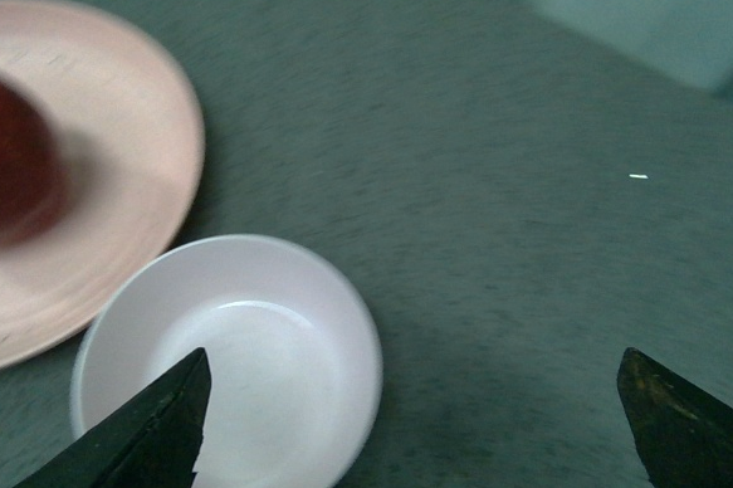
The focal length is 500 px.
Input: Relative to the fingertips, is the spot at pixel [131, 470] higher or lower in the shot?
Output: lower
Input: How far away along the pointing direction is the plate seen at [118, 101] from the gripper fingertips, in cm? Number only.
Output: 23
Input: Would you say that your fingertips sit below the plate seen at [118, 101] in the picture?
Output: yes
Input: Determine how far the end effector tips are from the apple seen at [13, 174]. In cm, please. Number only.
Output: 20
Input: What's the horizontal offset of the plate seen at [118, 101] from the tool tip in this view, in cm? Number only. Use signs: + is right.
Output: -16
